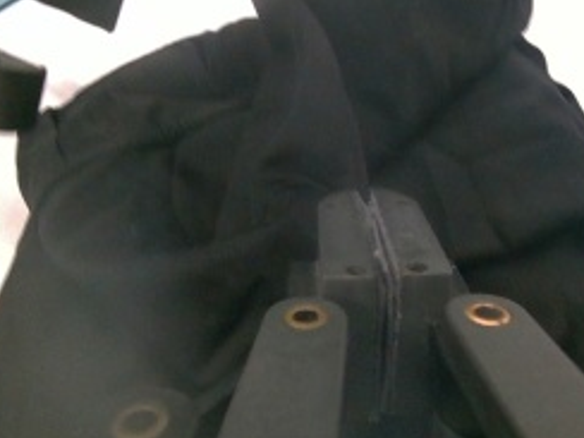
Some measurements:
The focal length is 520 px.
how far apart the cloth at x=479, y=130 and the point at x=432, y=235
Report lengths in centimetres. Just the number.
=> 9.3
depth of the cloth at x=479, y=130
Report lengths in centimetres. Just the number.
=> 17.1
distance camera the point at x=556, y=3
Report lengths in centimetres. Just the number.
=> 20.3
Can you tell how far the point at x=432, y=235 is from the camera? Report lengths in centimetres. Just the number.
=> 9.3
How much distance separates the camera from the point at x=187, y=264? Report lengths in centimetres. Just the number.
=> 16.8
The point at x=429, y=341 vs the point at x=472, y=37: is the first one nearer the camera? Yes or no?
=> yes
